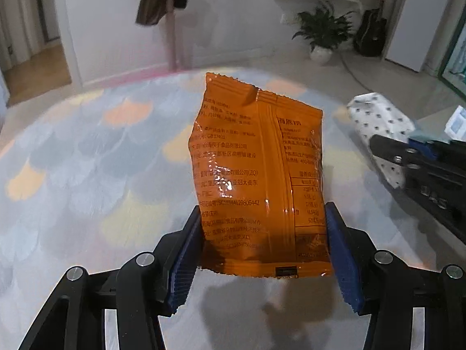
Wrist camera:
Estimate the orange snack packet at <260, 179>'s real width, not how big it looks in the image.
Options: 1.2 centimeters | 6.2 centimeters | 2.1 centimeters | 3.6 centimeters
6.2 centimeters
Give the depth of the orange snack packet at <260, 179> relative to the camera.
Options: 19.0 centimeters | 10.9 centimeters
10.9 centimeters
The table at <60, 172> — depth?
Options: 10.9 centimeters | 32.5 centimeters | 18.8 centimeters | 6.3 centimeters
18.8 centimeters
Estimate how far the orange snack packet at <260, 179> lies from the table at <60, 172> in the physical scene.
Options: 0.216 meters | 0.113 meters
0.216 meters
